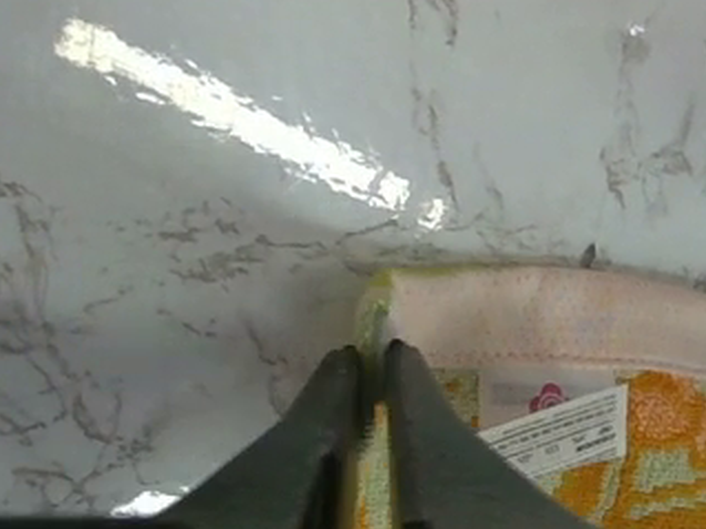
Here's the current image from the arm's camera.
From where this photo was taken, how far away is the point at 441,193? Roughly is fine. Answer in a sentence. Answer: The depth of the point at 441,193 is 7 inches.
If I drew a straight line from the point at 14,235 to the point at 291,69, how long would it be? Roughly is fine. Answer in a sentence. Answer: The distance from the point at 14,235 to the point at 291,69 is 2 inches.
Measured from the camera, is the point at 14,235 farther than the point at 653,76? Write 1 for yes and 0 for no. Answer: 0
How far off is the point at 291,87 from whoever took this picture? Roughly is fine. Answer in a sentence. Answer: The camera sees the point at 291,87 at a depth of 6 inches.
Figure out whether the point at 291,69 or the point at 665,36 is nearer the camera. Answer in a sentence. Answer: From the camera's viewpoint, the closer of the point at 665,36 and the point at 291,69 is the point at 291,69.
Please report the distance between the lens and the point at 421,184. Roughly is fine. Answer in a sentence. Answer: Seen from the camera, the point at 421,184 lies at a depth of 6 inches.
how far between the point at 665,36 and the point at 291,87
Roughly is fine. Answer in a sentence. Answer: Going straight from the point at 665,36 to the point at 291,87 covers 4 inches.
